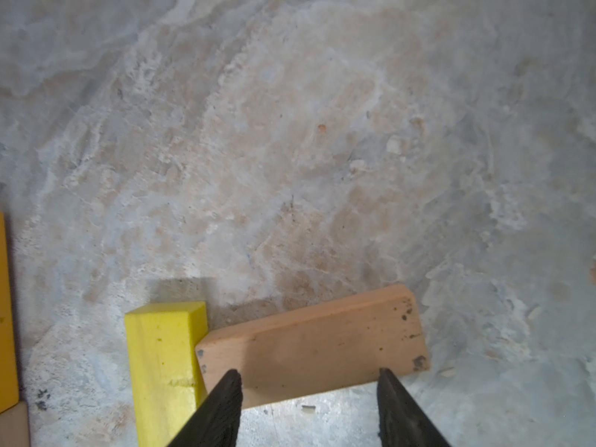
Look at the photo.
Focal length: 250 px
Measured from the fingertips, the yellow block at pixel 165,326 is 62 mm away.
